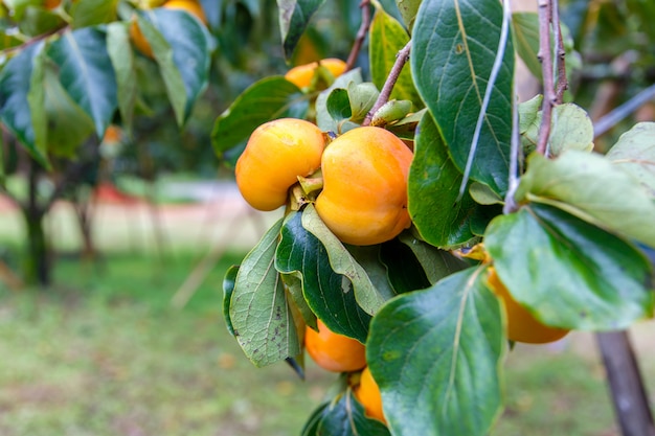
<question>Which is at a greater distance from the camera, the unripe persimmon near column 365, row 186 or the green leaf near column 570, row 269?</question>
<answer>The unripe persimmon is the more distant one.</answer>
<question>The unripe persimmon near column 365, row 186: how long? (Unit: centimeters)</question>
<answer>Best guess, 7.4 centimeters.</answer>
